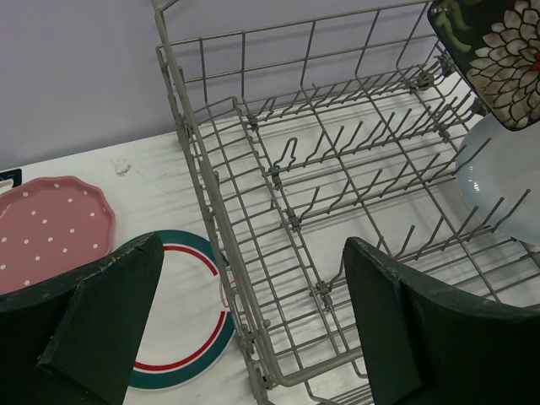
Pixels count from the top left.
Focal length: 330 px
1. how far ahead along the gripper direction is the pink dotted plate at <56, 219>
It's 202 mm.
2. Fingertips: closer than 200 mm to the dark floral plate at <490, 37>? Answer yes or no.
No.
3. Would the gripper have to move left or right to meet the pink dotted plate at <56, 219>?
Easy: left.
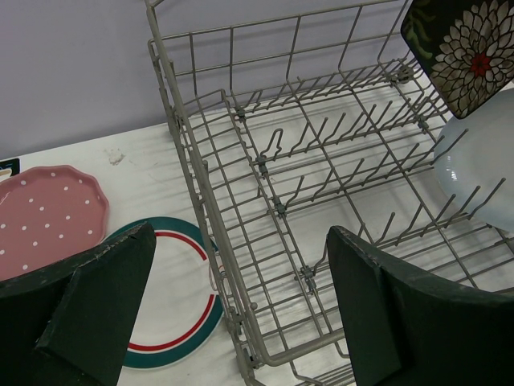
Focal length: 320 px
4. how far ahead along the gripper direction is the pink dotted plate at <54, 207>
It's 204 mm.
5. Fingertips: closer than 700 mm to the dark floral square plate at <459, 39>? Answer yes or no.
Yes.
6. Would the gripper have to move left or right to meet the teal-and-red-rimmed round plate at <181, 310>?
Easy: left.
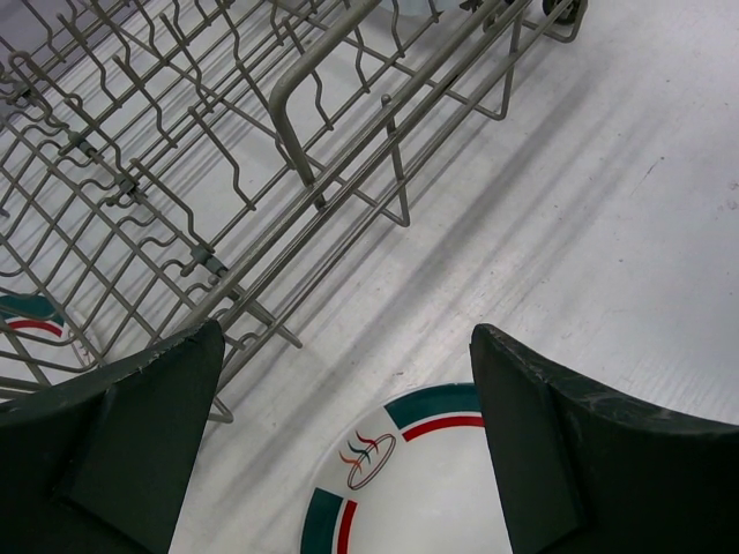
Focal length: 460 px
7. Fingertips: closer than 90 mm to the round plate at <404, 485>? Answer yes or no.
No.
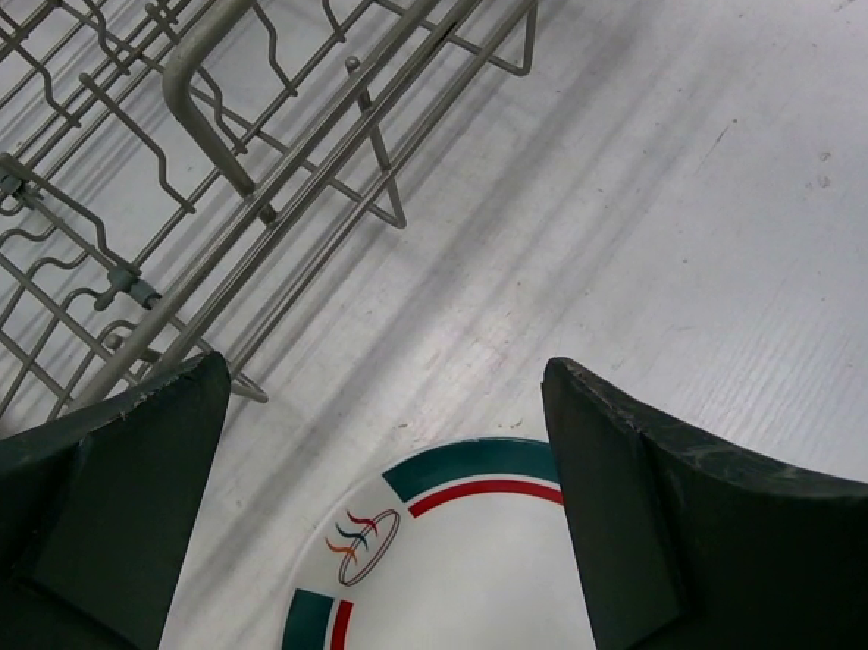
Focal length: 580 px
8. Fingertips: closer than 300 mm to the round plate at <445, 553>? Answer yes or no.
Yes.
